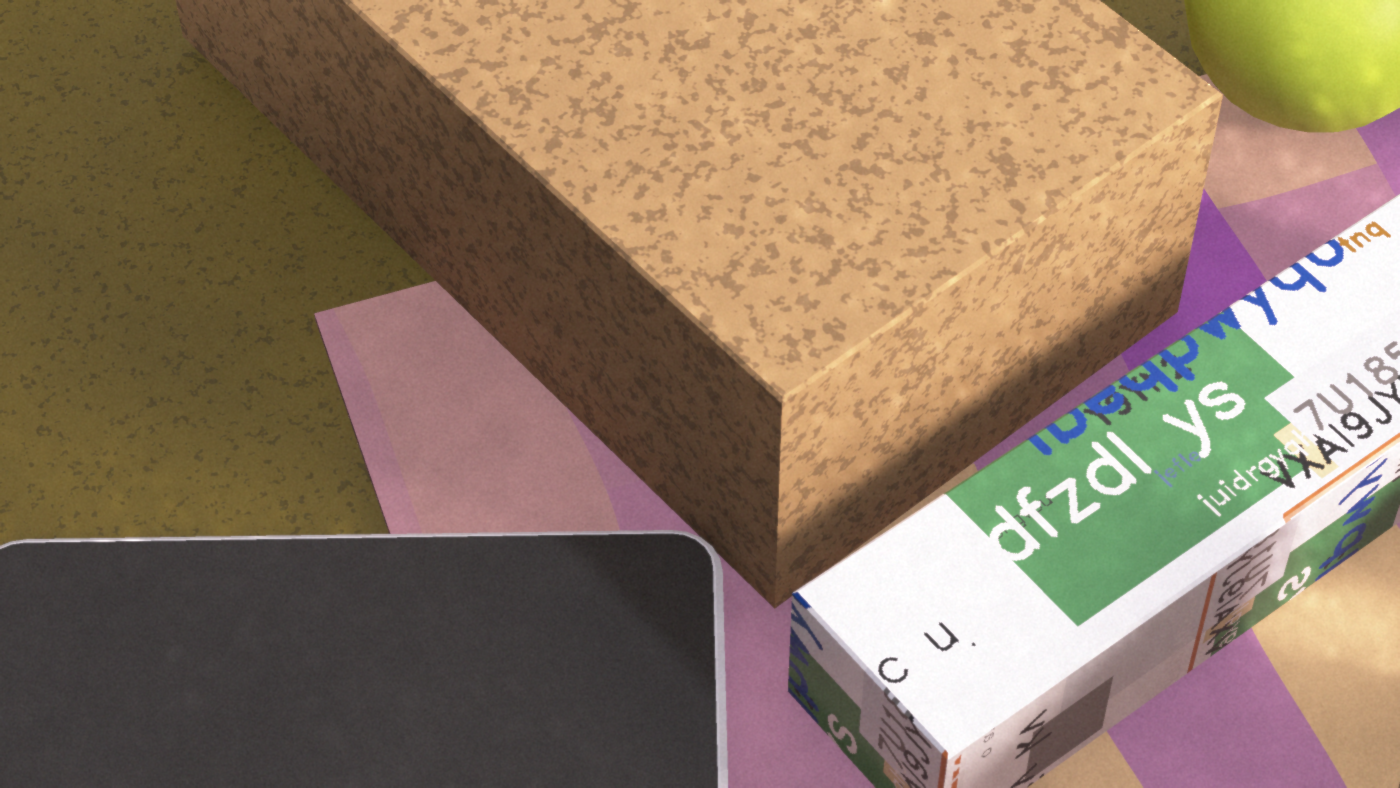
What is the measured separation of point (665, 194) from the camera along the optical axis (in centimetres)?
58.9

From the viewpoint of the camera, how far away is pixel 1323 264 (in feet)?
2.043

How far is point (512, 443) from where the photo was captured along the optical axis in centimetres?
64.3

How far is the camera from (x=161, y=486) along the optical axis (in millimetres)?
640

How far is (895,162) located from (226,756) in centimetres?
17.9

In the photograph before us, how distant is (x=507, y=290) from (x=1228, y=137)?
180 millimetres

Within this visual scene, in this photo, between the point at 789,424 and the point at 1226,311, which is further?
the point at 1226,311

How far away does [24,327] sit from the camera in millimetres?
666

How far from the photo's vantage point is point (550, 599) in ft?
1.998

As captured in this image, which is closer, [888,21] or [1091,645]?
[1091,645]

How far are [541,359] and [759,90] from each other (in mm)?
82

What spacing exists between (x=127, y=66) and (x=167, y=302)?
0.075 meters

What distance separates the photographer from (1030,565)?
1.895 ft

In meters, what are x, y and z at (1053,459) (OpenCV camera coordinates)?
(0.071, 0.013, 0.593)

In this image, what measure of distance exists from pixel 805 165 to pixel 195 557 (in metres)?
0.151

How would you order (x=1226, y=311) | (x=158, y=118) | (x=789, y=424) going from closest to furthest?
(x=789, y=424) < (x=1226, y=311) < (x=158, y=118)

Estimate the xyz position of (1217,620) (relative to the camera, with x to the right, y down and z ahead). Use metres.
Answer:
(0.105, 0.046, 0.597)

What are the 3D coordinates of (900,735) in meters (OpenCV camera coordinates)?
(0.038, 0.066, 0.566)

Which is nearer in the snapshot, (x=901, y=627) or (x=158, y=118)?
(x=901, y=627)

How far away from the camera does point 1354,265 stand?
623 millimetres

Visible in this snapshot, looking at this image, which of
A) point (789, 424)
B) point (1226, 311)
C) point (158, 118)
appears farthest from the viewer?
point (158, 118)

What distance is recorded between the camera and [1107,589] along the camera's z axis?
57.4 centimetres
